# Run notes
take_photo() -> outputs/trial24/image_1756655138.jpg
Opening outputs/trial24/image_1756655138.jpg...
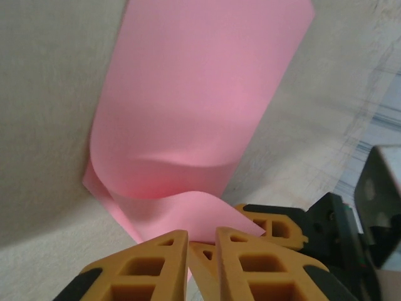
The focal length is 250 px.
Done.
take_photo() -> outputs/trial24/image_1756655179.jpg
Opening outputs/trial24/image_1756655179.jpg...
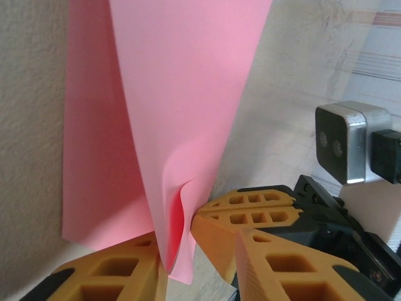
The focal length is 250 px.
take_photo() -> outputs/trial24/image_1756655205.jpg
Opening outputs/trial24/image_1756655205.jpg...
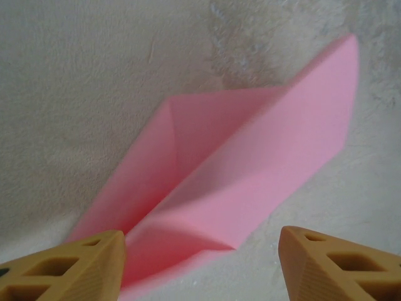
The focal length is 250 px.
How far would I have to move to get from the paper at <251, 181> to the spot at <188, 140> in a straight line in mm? I get 47 mm.
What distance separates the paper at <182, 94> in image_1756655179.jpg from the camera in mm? Looks like 104 mm.
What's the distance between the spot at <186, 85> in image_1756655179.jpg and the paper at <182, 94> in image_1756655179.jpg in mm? approx 4 mm
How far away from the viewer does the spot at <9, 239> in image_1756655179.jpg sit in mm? Depth: 68 mm.
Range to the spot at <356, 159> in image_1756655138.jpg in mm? Around 606 mm.
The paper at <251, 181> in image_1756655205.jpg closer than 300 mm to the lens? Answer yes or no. Yes
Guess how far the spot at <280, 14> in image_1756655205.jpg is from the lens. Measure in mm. About 160 mm from the camera.
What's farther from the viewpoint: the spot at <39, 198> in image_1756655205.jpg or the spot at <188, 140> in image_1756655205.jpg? The spot at <188, 140> in image_1756655205.jpg, by depth.
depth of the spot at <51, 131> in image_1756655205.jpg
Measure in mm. 99 mm.
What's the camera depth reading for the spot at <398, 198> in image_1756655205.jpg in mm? Close to 327 mm.
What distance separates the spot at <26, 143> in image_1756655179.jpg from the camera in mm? That's 62 mm.
